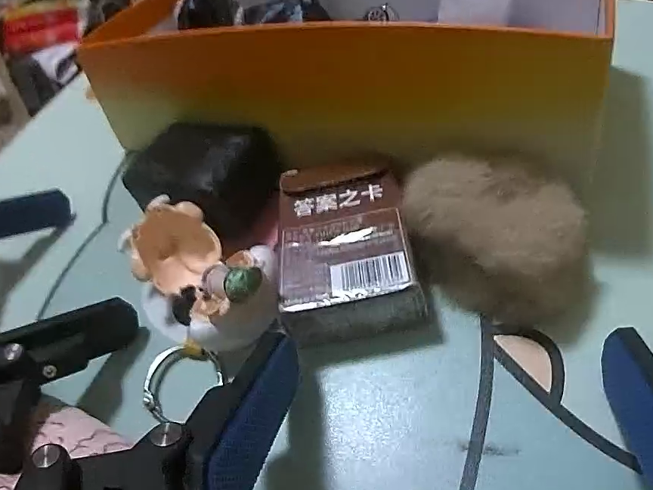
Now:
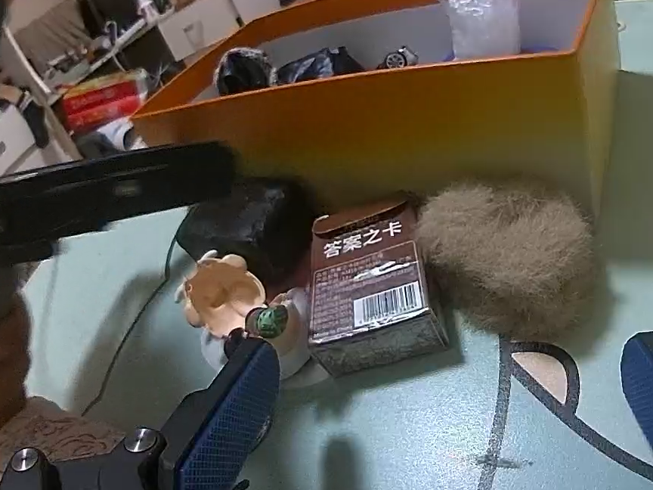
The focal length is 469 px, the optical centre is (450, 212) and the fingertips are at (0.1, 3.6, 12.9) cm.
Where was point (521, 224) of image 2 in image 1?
[518, 203]
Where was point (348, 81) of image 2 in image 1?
[327, 30]
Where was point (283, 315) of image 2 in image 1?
[257, 278]
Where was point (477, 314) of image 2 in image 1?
[458, 291]
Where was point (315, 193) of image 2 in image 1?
[282, 146]
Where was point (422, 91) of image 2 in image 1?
[410, 51]
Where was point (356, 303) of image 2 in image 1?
[333, 270]
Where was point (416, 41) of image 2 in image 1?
[397, 1]
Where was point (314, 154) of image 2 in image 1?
[282, 104]
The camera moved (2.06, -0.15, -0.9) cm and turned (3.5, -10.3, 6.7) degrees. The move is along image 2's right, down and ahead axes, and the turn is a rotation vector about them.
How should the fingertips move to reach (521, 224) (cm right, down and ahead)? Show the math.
In image 1: (518, 203)
Lens distortion: small
Without the rotation = (518, 203) rotated by (-3.5, 10.3, -6.7) degrees = (607, 219)
Parallax in x = 607 − 521 = 86 px
Pixels from centre = 607 − 450 = 157 px
Depth = (focal length × move right − pixels from centre × move ahead) ÷ parallax = (469 × 2.06 − 157 × (-0.9)) ÷ 86 = (966.14 − (-141.3)) ÷ 86 = 1107.44 ÷ 86 = 12.9 cm
Right of the camera = (x − centre x) × depth ÷ focal length = (521 − 450) × 12.9 ÷ 469 = 2.0 cm
Down from the camera = (y − centre y) × depth ÷ focal length = (224 − 212) × 12.9 ÷ 469 = 0.3 cm
Offset = (right, down, depth) − fingertips = (2.0, 0.3, 12.9) − (0.1, 3.6, 12.9) = (1.9, -3.3, 0.0) cm
Between the fingers? no
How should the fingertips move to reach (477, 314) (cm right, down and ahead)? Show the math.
In image 1: (458, 291)
Lens distortion: small
Without the rotation = (458, 291) rotated by (-3.5, 10.3, -6.7) degrees = (555, 316)
Parallax in x = 555 − 477 = 78 px
Pixels from centre = 555 − 450 = 105 px
Depth = (focal length × move right − pixels from centre × move ahead) ÷ parallax = (469 × 2.06 − 105 × (-0.9)) ÷ 78 = (966.14 − (-94.5)) ÷ 78 = 1060.64 ÷ 78 = 13.6 cm
Right of the camera = (x − centre x) × depth ÷ focal length = (477 − 450) × 13.6 ÷ 469 = 0.8 cm
Down from the camera = (y − centre y) × depth ÷ focal length = (314 − 212) × 13.6 ÷ 469 = 3.0 cm
Offset = (right, down, depth) − fingertips = (0.8, 3.0, 13.6) − (0.1, 3.6, 12.9) = (0.7, -0.6, 0.7) cm
Between the fingers? maybe
